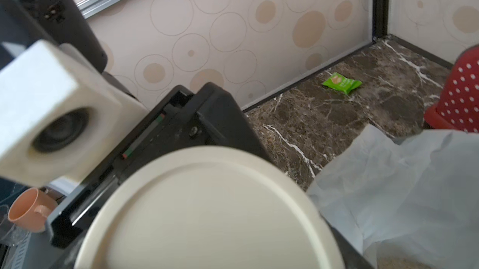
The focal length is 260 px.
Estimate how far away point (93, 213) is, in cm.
13.4
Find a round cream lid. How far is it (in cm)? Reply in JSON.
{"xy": [209, 245], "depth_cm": 7.7}
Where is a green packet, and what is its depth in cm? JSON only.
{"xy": [338, 82], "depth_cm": 68.5}
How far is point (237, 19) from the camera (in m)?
0.671
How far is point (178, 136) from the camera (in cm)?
13.1
